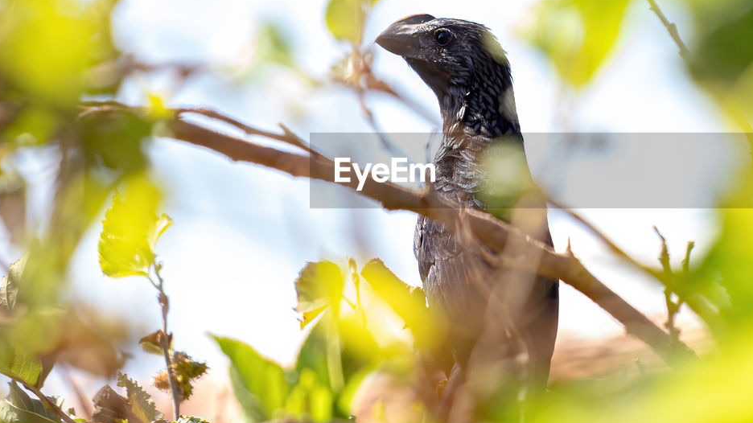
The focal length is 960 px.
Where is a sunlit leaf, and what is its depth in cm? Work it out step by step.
Position in the image: (132, 231)
Edges: (118, 277), (146, 179)
Apparent size = sqrt((146 - 118)^2 + (277 - 179)^2) = 102 px
True size: about 5.6 cm
Depth = focal length * true size / apparent size = 960 * 5.6 / 102 = 52.7 cm
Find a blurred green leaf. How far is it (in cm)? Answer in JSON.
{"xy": [590, 7], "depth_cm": 33.8}
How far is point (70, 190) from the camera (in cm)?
46.8
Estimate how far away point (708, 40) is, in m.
0.301
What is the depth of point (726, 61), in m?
0.300
